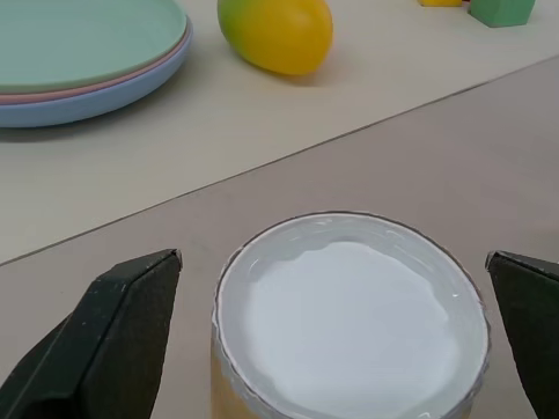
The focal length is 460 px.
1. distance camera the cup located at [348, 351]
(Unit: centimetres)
8.3 centimetres.
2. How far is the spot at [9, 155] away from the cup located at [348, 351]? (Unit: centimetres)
24.8 centimetres.
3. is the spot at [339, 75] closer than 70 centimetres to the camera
Yes.
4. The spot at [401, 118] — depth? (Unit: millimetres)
307 millimetres.
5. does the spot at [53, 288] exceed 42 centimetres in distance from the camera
No.
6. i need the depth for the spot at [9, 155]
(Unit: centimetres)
26.1 centimetres.
